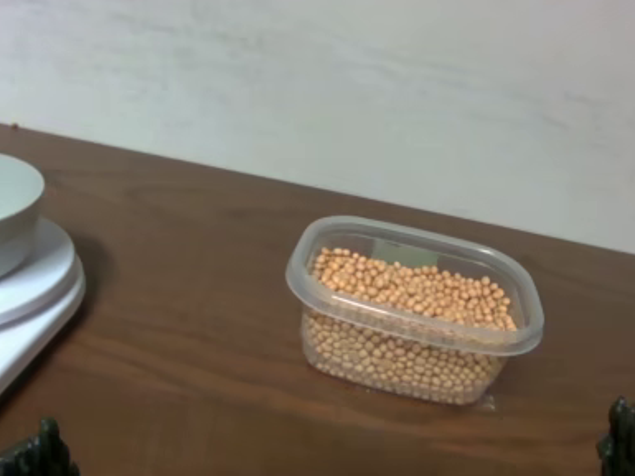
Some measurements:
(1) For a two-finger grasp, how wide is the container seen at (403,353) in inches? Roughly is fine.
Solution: Approximately 6 inches.
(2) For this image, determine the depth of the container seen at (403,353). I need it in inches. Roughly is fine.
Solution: The depth is 12 inches.
